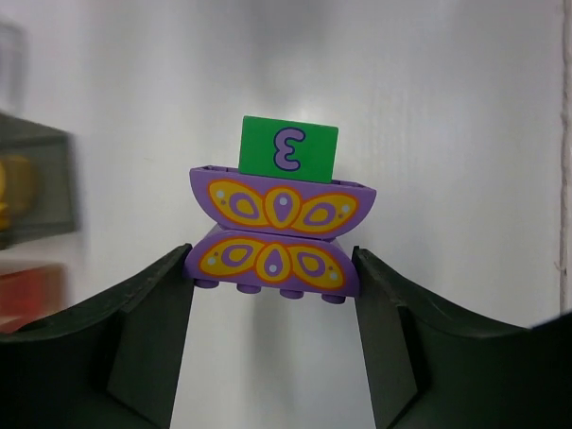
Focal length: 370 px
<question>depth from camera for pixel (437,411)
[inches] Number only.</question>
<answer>3</answer>
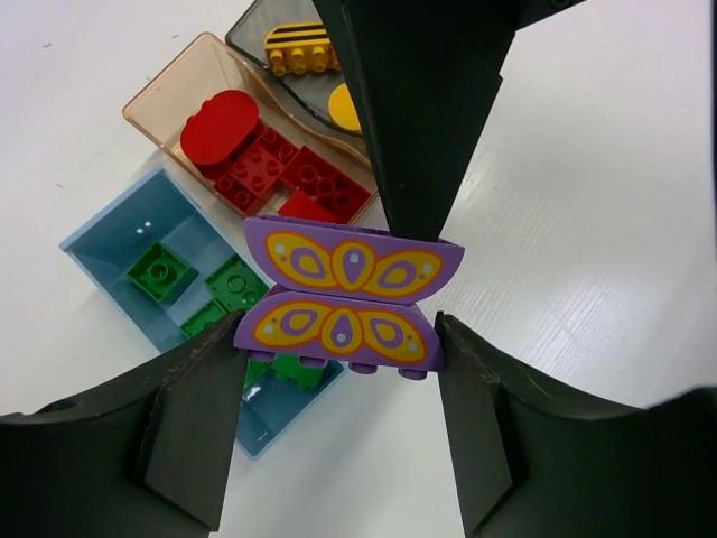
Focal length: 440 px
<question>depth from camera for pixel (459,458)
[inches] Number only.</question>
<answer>5</answer>
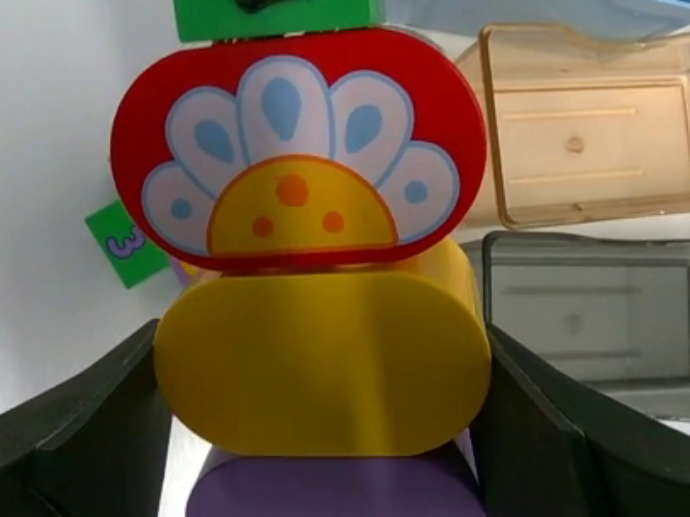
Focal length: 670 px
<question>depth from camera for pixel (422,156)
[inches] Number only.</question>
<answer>4</answer>
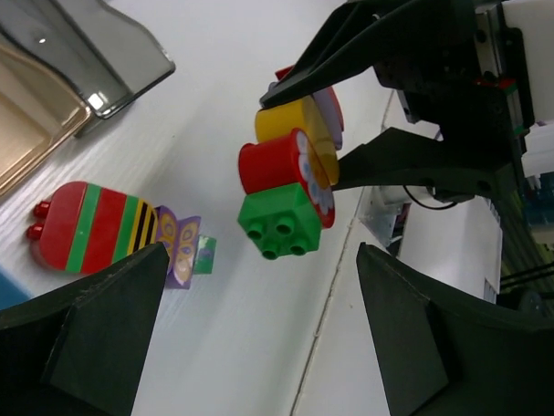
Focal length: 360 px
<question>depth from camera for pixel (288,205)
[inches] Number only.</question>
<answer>7</answer>
